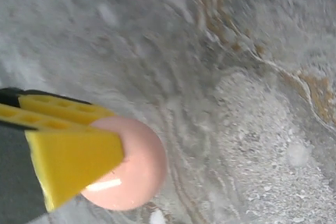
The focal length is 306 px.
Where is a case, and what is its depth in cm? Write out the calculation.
Position in the image: (132, 167)
Edge pixels: (119, 210), (134, 119)
Size in pixels = sqrt((134 - 119)**2 + (210 - 119)**2) = 92 px
True size ~ 4.7 cm
Depth = focal length * true size / size in pixels = 306 * 4.7 / 92 = 15.6 cm
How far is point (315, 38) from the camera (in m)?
0.15
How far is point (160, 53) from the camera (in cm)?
22.2
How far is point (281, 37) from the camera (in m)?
0.16
